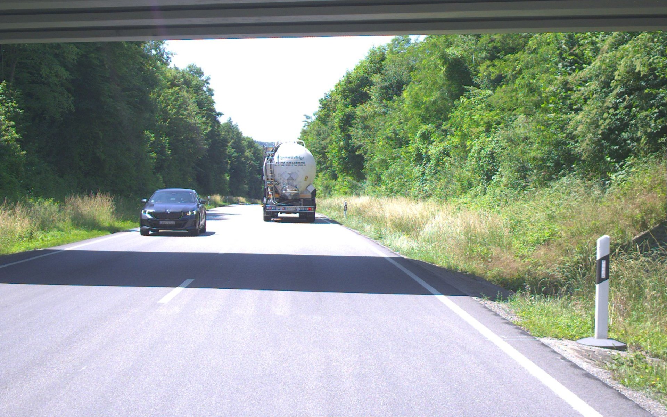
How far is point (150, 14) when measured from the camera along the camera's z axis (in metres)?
24.0

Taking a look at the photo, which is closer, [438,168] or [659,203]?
[659,203]

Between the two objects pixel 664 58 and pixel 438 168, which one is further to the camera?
pixel 438 168

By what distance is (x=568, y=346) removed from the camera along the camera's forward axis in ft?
38.5

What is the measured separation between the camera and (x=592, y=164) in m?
33.3

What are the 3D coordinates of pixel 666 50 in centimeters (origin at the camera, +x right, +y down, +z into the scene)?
(844, -385, 2995)

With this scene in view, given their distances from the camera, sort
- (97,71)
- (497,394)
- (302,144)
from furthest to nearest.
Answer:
1. (97,71)
2. (302,144)
3. (497,394)

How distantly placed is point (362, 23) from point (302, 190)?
2945cm

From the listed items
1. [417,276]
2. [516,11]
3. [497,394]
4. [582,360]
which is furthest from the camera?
[516,11]

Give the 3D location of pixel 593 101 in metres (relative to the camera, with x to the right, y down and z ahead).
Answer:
(7.81, -3.04, 35.53)

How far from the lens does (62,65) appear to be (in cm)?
5149

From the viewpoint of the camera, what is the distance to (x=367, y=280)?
19.5 m

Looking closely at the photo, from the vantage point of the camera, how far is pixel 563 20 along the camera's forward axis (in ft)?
80.0

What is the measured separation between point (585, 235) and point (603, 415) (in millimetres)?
19298

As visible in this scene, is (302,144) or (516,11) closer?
(516,11)

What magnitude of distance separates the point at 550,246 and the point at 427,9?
774 centimetres

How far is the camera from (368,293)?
17.3m

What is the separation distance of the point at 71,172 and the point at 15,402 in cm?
5488

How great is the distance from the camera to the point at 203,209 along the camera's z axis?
129ft

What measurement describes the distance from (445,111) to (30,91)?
74.3ft

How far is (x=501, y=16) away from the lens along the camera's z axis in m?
22.9

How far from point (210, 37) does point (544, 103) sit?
1703 centimetres

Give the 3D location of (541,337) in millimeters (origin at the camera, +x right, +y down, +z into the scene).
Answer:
(2209, 1396, 12541)
